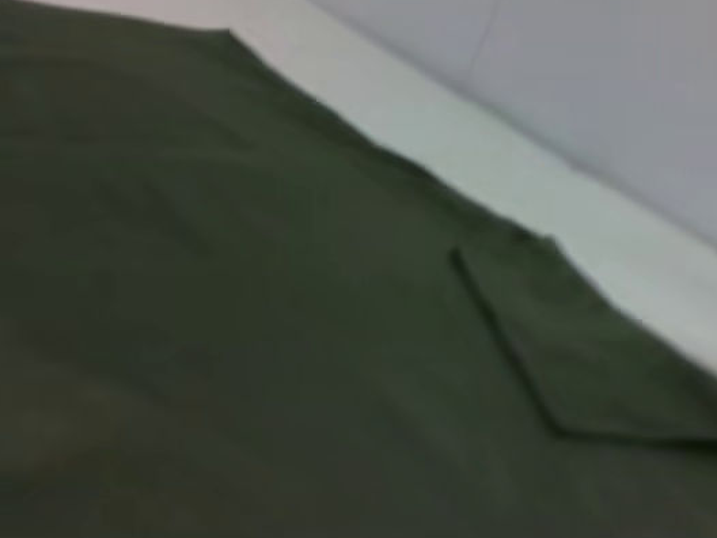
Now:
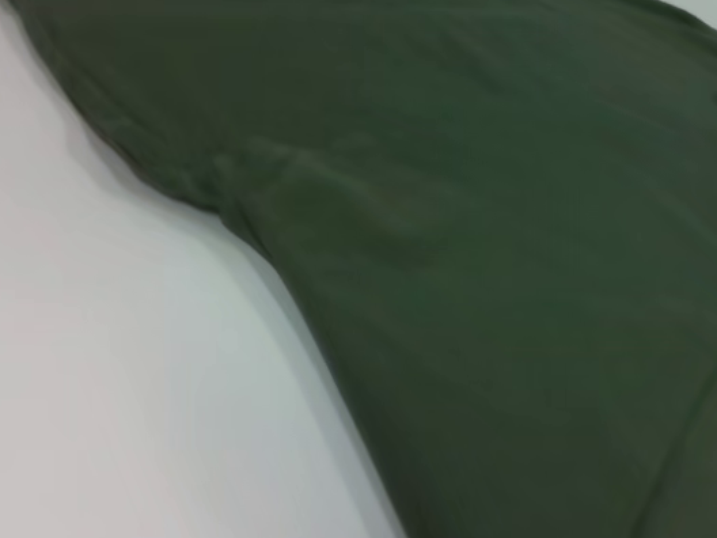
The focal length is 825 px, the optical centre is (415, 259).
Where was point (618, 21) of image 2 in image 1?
[351, 172]
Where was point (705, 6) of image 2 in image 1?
[442, 159]
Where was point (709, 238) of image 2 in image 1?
[431, 434]
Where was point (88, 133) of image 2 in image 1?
out of view
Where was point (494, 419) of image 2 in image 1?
out of view
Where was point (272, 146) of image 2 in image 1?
out of view
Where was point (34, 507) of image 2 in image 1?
out of view
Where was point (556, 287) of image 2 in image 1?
[231, 528]
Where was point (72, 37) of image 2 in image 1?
out of view
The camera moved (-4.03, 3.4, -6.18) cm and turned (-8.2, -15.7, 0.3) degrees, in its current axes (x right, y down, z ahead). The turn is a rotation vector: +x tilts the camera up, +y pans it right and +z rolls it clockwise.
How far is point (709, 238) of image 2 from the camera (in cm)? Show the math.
Match in image 1: (431, 434)
Lens distortion: small
With the camera's turn undone = (431, 434) rotated by (8.2, 15.7, -0.3) degrees = (663, 317)
Disparity in y = 317 - 238 = 79 px
Pixels from centre = 317 - 259 = 58 px
Depth = (focal length * move down - pixels from centre * move ahead) / disparity = (825 * 3.4 - 58 * (-6.18)) / 79 = (2805 - (-358.44)) / 79 = 3163.44 / 79 = 40.0 cm
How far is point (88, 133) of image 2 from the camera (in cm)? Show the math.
Match in image 1: out of view, so can't triangulate
Estimated depth ≈ 34.2 cm
